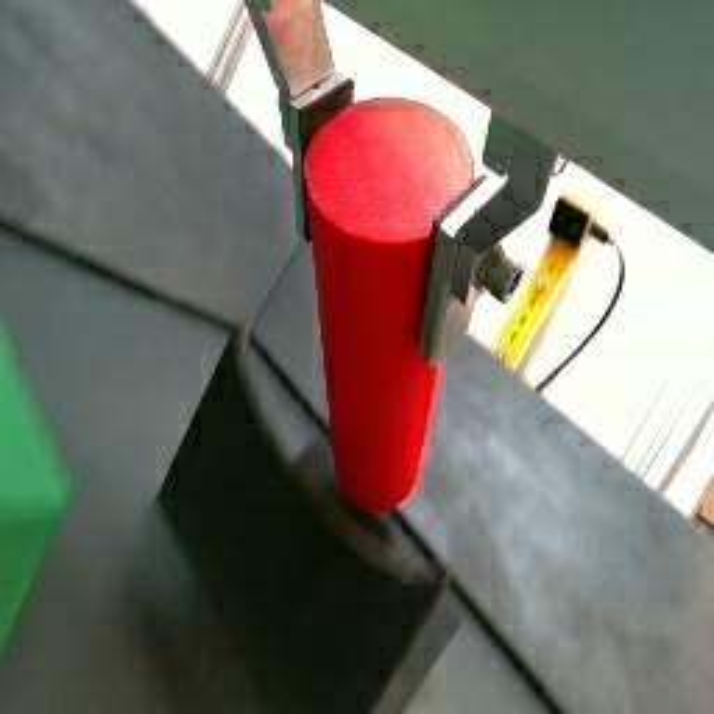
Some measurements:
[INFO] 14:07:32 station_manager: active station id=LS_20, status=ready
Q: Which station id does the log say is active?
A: LS_20
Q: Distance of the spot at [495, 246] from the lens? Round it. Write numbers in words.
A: Eleven centimetres.
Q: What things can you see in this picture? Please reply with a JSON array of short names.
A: ["red cylinder", "metal gripper fingers", "black block with a curved edge", "green object", "dark grey surface", "yellow strip with a black end", "black cable"]
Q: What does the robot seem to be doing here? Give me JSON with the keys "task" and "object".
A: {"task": "holding an object over a dark block, perhaps to place it or lift it away", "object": "red cylinder"}
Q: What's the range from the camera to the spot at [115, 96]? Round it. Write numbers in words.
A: Thirty-eight centimetres.
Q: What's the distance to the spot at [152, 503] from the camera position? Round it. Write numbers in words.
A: Twenty centimetres.
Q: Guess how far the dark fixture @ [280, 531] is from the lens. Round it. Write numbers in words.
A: Seventeen centimetres.
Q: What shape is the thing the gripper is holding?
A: It is a cylinder with a flat, round end.
